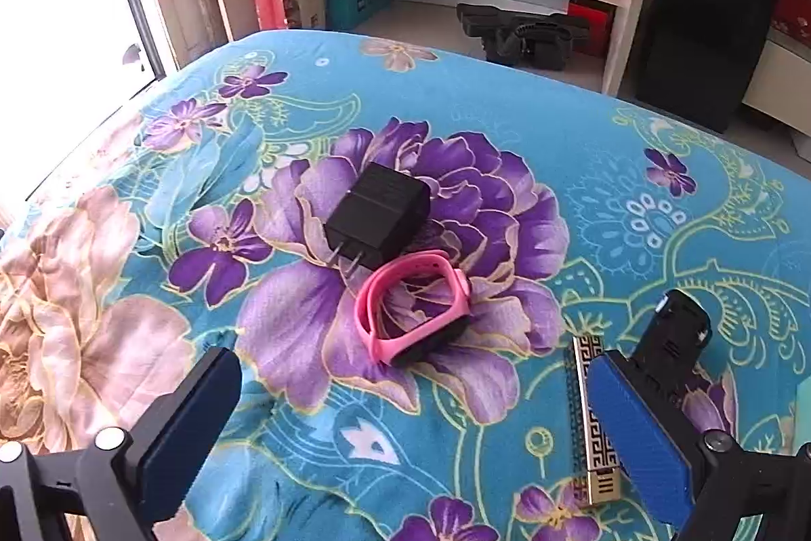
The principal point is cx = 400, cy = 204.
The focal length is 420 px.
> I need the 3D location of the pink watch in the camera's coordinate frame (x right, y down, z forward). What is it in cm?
(-1.3, 5.4, 18.3)
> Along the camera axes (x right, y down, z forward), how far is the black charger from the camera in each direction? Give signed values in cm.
(-1.7, -0.6, 21.9)
